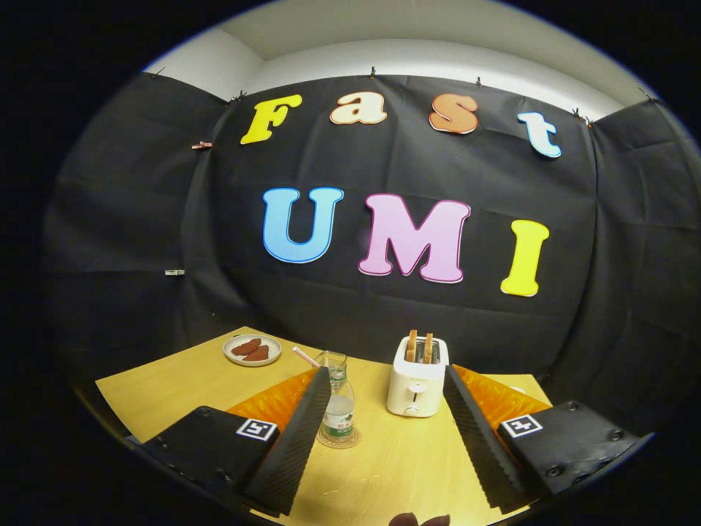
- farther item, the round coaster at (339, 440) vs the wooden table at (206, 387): wooden table
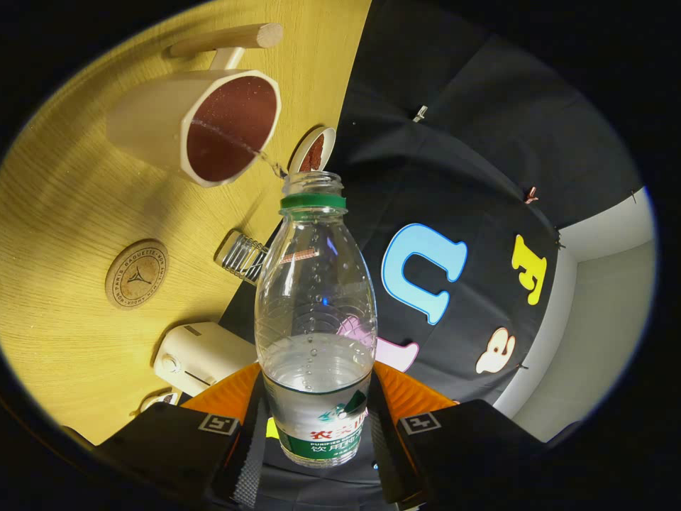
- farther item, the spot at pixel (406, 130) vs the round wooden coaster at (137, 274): spot at pixel (406, 130)
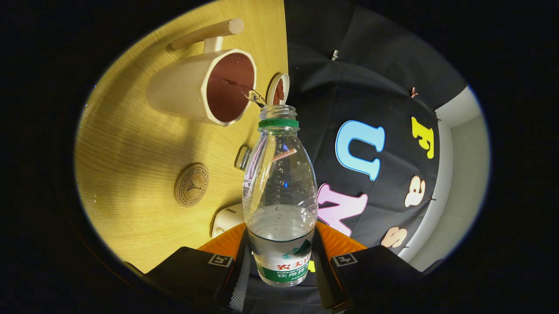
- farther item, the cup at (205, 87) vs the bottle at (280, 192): bottle
